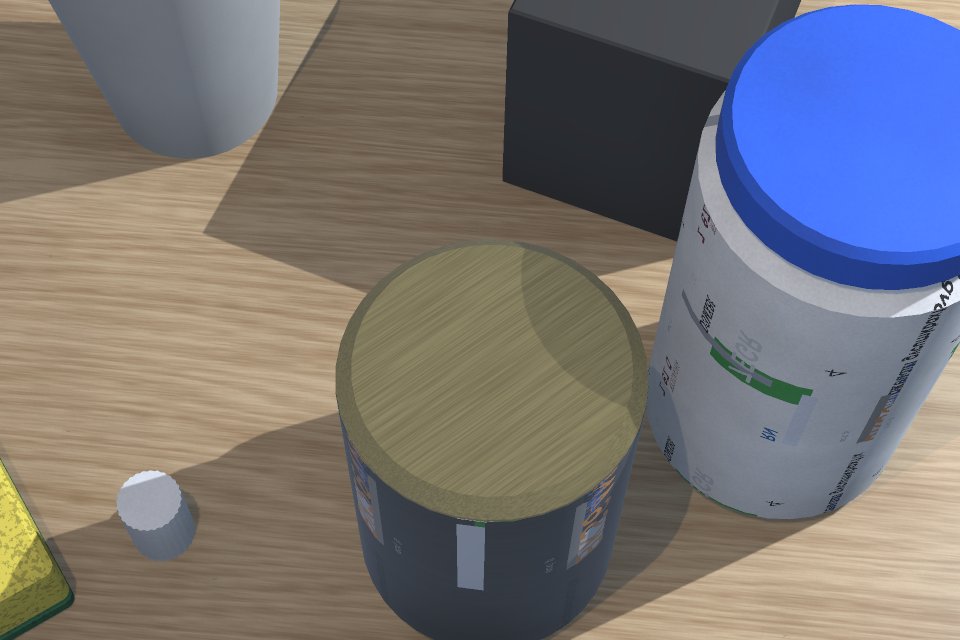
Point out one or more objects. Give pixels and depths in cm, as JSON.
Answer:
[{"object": "can", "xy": [490, 436], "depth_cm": 35.6}]

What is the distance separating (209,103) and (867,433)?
228 mm

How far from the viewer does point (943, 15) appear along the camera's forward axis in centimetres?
55.6

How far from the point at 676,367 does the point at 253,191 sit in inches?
6.62

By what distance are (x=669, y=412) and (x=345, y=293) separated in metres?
0.116

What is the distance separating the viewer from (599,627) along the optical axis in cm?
44.8

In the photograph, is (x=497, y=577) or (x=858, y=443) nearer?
(x=497, y=577)

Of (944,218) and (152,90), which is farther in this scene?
(152,90)

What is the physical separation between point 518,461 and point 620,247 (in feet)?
0.556

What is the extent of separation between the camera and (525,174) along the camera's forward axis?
511mm

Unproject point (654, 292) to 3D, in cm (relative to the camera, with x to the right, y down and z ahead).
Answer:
(5.6, -0.9, 50.1)

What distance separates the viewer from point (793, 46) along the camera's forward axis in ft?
1.181

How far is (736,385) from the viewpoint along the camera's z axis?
39.9 centimetres

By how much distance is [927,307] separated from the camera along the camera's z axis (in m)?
0.349

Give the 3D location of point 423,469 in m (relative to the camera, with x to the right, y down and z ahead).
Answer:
(-0.013, 0.034, 0.352)

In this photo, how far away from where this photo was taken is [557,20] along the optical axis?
1.447 ft

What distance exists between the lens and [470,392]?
0.361 metres

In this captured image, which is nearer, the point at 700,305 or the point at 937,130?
the point at 937,130
